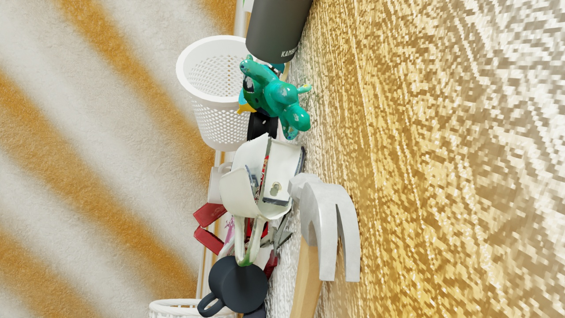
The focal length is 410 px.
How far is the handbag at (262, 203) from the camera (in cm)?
56.0
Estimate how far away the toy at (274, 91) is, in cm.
56.3
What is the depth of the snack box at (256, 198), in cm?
77.3
